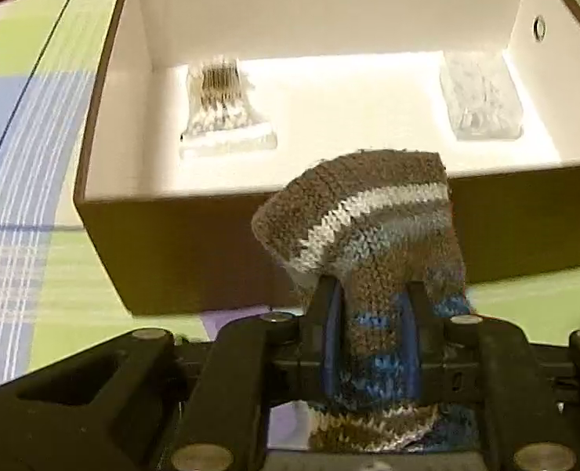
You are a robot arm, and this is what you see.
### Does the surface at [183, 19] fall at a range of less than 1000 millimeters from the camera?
Yep

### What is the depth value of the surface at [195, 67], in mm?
Around 471 millimeters.

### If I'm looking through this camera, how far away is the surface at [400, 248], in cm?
That's 15 centimeters.

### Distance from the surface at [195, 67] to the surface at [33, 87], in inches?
I get 6 inches.

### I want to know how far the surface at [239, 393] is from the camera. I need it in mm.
About 79 millimeters from the camera.

